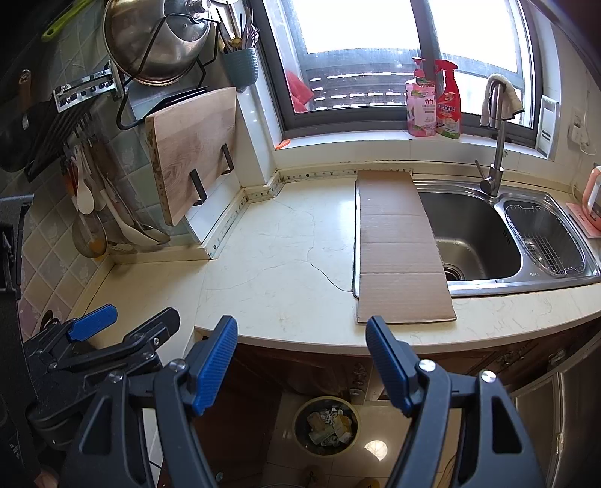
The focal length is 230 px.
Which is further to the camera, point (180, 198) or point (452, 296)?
point (180, 198)

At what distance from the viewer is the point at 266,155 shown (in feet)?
2.145

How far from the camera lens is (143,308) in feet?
1.515

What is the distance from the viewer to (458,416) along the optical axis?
2.122 ft

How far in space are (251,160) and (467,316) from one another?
64.2cm

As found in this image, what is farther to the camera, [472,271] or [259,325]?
[472,271]

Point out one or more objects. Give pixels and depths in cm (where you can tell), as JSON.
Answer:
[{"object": "round trash bin", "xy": [326, 426], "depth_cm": 73.9}, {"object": "steel sink", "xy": [485, 240], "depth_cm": 53.1}, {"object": "faucet", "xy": [496, 150]}, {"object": "wooden cutting board", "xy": [195, 150], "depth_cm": 38.6}]

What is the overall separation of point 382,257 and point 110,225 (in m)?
0.669

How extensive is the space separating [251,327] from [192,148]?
1.158 ft

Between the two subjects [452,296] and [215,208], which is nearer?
[452,296]

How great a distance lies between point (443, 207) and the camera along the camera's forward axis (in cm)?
58.4

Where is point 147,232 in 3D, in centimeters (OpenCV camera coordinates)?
(-38.4, -6.3, 47.7)

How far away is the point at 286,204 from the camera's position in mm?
632

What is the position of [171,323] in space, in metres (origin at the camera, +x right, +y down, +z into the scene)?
(-0.089, 0.045, 0.135)

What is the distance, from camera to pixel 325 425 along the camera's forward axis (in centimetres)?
74.1

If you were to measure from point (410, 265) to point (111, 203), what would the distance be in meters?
0.665

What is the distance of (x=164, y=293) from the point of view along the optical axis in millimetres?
482

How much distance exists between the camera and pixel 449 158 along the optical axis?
567 mm
